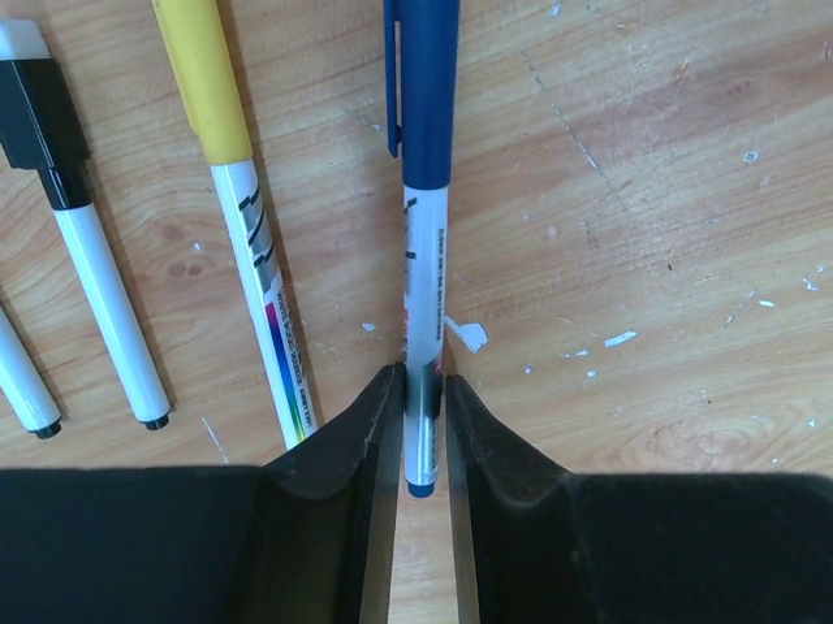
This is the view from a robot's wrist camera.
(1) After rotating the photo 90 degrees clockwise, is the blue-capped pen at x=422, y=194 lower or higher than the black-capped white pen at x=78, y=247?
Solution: Lower
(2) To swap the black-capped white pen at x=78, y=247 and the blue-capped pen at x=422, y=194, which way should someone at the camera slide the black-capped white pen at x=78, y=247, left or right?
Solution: Right
